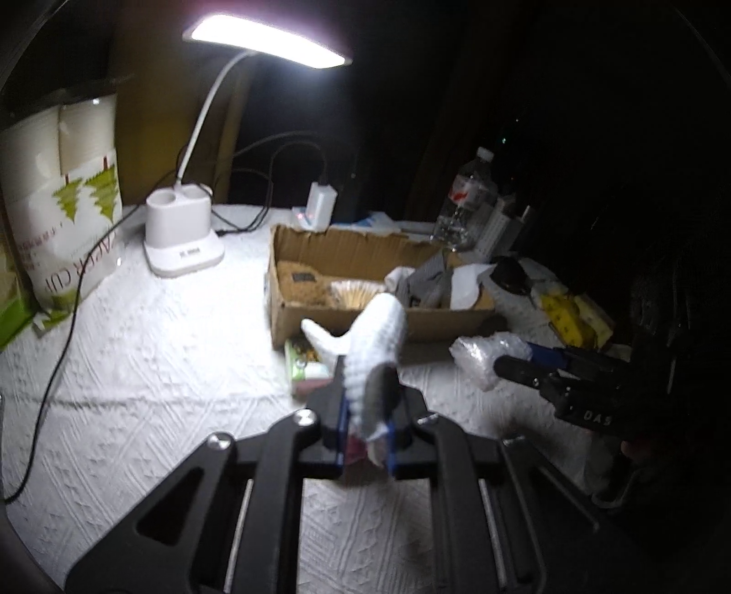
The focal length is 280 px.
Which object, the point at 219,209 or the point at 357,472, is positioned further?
the point at 219,209

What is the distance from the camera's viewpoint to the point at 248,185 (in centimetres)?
54.1

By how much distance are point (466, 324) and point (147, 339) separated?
1.151ft

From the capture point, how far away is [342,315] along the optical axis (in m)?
0.239

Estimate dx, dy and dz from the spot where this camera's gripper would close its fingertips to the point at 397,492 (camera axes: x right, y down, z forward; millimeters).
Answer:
(27, 126, 56)

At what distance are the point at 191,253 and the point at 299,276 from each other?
147mm

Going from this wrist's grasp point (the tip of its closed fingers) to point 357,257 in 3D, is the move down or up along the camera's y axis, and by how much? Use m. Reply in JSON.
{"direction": "up", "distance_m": 0.084}

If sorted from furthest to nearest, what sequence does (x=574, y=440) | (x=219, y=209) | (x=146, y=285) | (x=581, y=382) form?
(x=219, y=209) > (x=574, y=440) > (x=146, y=285) > (x=581, y=382)

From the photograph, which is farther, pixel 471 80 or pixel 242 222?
pixel 471 80

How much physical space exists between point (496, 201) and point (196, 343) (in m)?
0.595

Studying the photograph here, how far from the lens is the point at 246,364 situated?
0.234 m

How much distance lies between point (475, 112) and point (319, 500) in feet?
4.077

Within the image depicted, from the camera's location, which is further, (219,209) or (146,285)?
(219,209)

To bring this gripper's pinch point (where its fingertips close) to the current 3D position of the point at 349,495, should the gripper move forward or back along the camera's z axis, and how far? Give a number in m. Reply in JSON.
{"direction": "forward", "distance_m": 0.045}

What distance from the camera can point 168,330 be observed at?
0.223 metres

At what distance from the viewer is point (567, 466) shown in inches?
9.31

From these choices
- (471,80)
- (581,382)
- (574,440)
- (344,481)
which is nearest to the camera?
(581,382)

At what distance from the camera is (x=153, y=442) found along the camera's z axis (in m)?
0.145

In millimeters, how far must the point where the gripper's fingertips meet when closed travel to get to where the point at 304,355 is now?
118

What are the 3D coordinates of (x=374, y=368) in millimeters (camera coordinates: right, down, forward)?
(4, 24, 93)

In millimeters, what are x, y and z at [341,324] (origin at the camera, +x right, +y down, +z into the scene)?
(-21, 26, 251)

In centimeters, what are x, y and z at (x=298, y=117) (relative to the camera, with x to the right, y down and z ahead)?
(-14.2, -38.5, 50.8)

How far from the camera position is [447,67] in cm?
71.4

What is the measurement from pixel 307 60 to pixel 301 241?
203 millimetres

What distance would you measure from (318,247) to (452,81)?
912mm

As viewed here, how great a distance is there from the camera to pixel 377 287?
326 millimetres

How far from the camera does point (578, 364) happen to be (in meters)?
0.193
